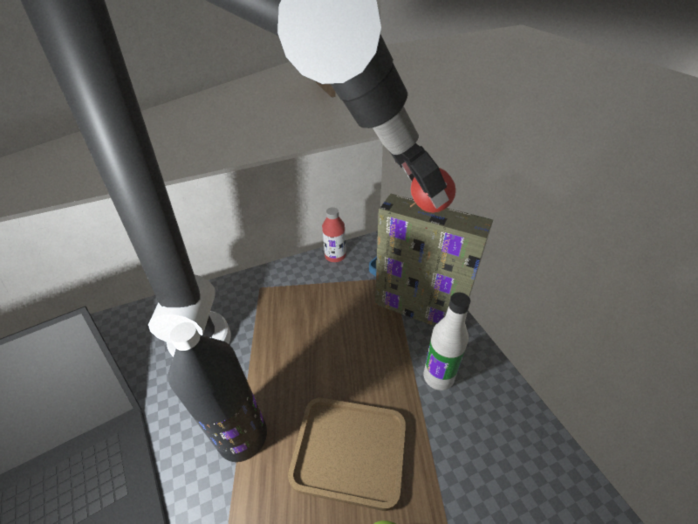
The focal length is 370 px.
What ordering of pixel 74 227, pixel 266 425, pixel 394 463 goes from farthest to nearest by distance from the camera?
1. pixel 74 227
2. pixel 266 425
3. pixel 394 463

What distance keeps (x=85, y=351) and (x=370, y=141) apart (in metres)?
0.798

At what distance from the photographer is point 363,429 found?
2.152 ft

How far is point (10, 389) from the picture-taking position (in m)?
0.598

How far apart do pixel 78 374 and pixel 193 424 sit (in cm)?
21.2

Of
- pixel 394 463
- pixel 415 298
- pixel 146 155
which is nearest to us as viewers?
pixel 146 155

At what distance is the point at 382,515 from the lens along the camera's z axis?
1.855 ft

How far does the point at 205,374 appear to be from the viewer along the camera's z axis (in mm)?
459

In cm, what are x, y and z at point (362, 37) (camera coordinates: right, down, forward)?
(1.2, -20.7, 34.2)

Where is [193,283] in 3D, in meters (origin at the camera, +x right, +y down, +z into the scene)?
(-0.279, 0.038, 0.665)

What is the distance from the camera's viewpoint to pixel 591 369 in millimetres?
1460

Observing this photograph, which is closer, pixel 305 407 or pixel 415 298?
pixel 305 407

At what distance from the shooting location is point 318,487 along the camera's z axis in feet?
1.942

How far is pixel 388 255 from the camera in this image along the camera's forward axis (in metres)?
0.739

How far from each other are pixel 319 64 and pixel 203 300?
505 millimetres

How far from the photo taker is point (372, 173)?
1089 mm

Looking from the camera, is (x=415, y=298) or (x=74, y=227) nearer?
(x=415, y=298)

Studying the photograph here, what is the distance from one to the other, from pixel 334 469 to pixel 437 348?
0.261 meters

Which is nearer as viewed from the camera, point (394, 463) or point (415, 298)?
point (394, 463)

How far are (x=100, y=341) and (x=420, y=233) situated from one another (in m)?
0.591

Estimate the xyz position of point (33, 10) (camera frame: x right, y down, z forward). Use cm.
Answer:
(-30.1, -24.0, 35.4)

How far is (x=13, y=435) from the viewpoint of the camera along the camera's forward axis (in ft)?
1.984

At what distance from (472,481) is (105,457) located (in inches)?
23.98
